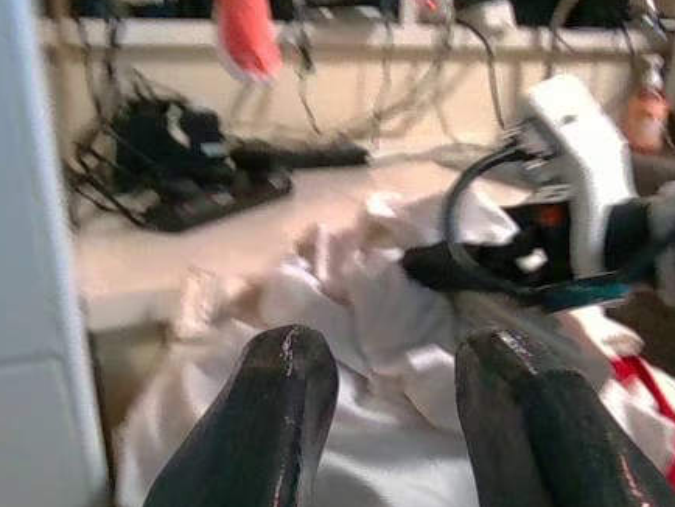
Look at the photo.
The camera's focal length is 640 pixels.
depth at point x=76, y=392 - 270 mm.
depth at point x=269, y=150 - 896 mm.
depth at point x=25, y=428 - 263 mm.
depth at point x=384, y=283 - 335 mm.
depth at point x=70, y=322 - 260 mm.
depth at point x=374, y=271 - 342 mm.
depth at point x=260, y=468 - 63 mm.
